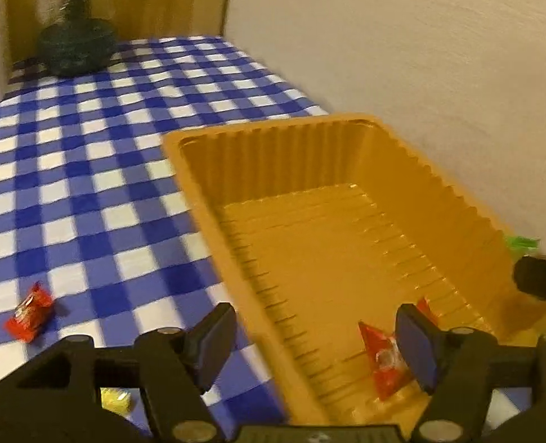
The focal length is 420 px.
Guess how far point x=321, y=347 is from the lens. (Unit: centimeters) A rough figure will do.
approx. 27cm

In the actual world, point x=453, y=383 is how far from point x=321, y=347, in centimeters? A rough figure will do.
approx. 20cm

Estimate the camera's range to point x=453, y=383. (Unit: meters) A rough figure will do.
approx. 0.07m

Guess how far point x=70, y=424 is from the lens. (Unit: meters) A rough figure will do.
approx. 0.06m

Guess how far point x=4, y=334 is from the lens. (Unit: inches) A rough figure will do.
approx. 9in

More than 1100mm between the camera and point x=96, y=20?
no

